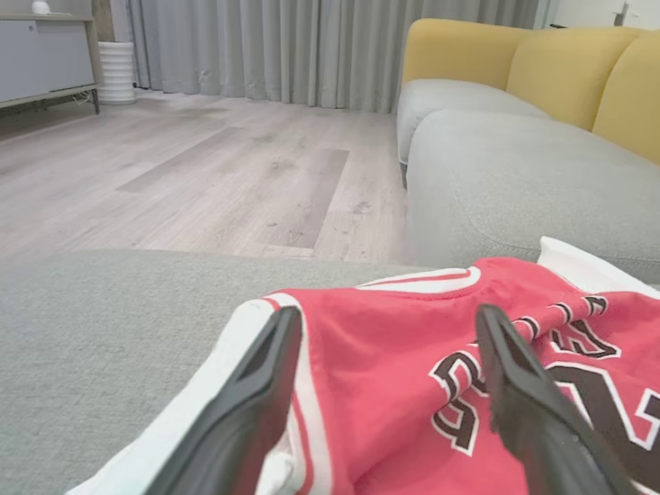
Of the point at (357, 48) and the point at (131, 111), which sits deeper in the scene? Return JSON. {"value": "point at (357, 48)"}
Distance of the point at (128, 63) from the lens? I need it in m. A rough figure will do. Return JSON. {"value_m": 2.9}
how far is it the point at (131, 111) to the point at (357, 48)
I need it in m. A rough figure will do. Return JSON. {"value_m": 1.6}
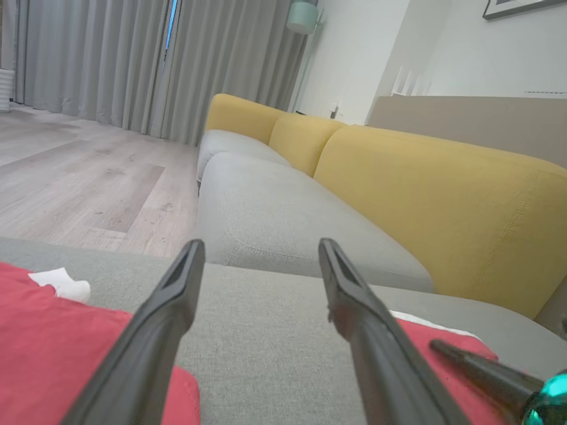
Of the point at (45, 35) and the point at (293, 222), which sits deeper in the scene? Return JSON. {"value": "point at (45, 35)"}
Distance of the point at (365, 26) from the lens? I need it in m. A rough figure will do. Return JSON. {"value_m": 2.1}
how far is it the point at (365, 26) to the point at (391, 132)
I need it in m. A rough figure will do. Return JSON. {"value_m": 1.4}
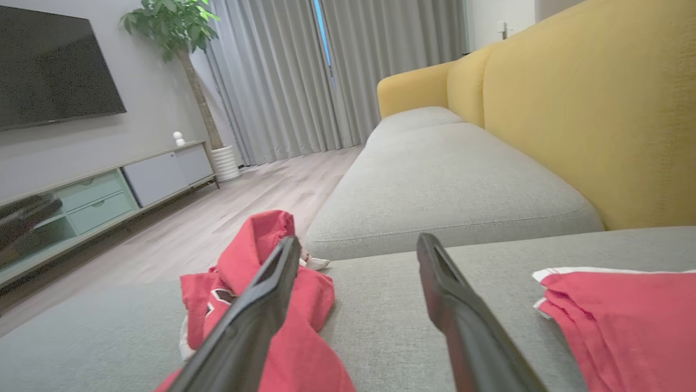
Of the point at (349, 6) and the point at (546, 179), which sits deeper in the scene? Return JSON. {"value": "point at (349, 6)"}
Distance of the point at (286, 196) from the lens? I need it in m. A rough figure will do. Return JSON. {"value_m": 2.2}
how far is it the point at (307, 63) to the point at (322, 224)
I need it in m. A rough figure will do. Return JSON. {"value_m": 3.3}
